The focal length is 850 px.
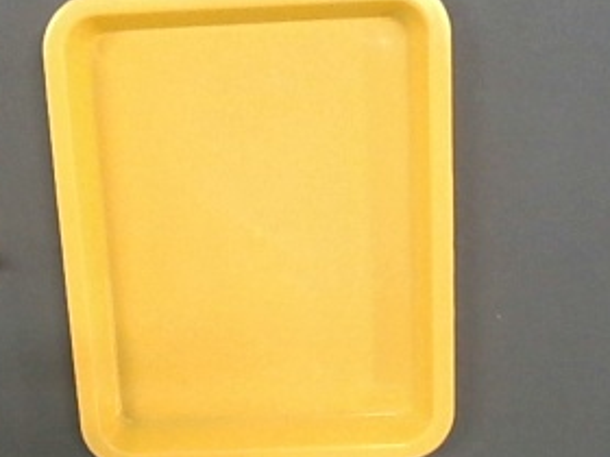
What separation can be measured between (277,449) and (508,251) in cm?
21.6

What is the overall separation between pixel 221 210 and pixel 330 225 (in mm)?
77

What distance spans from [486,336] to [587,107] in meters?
0.174

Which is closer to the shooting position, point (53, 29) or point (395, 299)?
point (53, 29)

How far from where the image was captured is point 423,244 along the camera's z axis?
0.592m

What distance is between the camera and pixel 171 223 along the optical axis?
1.946 feet

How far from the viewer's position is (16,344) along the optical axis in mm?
610

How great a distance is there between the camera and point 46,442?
24.57 inches

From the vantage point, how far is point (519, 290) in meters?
0.612

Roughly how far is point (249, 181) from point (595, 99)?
0.244 metres

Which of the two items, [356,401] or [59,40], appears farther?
[356,401]

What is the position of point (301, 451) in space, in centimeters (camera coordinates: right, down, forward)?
(-0.3, 16.0, 60.1)

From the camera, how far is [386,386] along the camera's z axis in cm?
62.1

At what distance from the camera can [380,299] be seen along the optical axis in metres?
0.609

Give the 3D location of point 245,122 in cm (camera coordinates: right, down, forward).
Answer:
(-4.2, -7.3, 58.2)

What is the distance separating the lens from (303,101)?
580mm

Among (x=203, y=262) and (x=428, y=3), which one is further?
(x=203, y=262)

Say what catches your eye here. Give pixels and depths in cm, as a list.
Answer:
- yellow tray (258, 225): 59.5 cm
